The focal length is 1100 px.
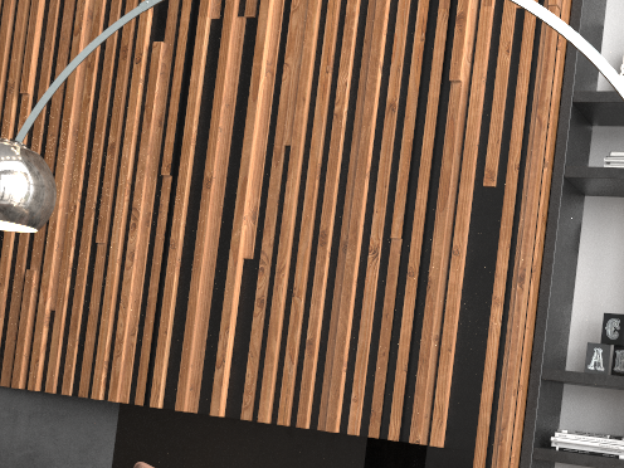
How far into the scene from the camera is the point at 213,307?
4.44 metres

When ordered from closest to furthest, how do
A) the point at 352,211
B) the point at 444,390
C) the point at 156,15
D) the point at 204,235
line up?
the point at 444,390 < the point at 352,211 < the point at 204,235 < the point at 156,15

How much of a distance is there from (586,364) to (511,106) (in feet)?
3.23

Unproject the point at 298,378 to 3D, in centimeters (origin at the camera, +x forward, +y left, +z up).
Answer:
(421, 5, -55)

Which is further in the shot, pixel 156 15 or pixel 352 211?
pixel 156 15

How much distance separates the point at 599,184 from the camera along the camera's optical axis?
406 cm

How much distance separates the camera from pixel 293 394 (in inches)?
166

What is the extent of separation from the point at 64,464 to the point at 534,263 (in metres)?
2.40

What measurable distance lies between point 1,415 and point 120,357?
2.54 feet

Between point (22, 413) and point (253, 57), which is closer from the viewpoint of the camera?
point (253, 57)

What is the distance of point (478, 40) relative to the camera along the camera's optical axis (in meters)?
4.08

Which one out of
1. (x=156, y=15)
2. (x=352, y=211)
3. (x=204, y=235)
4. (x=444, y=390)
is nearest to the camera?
(x=444, y=390)

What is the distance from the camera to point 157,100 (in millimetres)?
4727

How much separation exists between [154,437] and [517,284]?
199 cm

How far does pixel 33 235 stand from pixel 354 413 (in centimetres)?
175

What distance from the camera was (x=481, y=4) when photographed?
4.10 meters

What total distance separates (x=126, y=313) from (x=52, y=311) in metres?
0.41

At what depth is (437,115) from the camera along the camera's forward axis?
13.5 ft

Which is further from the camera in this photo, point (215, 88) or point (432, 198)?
point (215, 88)

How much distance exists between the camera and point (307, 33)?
14.5 ft

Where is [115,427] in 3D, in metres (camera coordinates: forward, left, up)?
(5.10, 0.91, -0.90)

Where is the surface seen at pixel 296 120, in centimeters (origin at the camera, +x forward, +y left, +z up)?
(438, 6, 44)

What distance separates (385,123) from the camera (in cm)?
421
